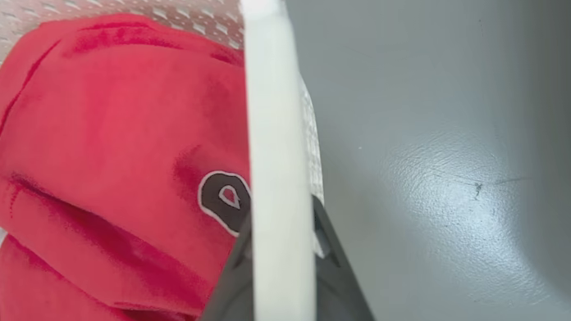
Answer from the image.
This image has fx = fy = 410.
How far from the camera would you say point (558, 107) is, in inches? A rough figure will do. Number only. 13
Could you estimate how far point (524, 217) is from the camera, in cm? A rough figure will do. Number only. 34
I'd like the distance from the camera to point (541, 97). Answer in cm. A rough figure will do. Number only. 34
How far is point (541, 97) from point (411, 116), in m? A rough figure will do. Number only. 0.10
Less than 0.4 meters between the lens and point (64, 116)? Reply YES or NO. YES
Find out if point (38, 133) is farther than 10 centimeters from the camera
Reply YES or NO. YES
